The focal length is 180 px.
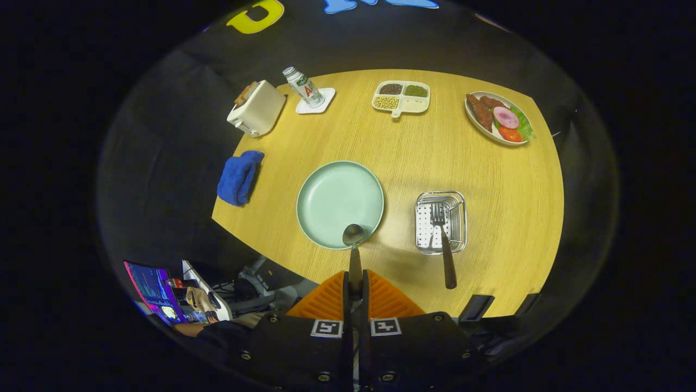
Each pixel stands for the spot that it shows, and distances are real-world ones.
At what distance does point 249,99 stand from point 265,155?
0.828 ft

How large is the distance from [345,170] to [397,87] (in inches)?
13.79

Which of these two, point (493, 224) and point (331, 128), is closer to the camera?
point (493, 224)

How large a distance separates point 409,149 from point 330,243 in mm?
295

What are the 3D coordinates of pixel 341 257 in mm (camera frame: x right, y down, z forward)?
(-24, 135, 368)

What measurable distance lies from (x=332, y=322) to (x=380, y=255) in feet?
0.96

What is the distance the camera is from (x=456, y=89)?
0.36m

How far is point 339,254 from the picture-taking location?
0.37m

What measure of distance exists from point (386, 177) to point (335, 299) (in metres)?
0.33

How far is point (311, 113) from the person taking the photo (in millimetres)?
518

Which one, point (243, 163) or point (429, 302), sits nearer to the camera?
point (429, 302)

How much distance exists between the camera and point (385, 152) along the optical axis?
393 millimetres

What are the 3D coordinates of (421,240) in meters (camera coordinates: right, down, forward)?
(0.129, 0.081, 0.312)

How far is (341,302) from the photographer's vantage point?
8.7 centimetres

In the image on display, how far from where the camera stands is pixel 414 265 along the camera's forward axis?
31.2 cm

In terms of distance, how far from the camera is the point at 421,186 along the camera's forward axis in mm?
345

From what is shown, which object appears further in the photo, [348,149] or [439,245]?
[348,149]

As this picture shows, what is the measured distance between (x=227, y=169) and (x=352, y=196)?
17.65 inches

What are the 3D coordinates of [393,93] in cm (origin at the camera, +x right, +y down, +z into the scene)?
(12.0, -36.7, 41.7)

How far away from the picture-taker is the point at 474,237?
0.923 ft

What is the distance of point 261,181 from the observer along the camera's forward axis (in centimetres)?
51.2
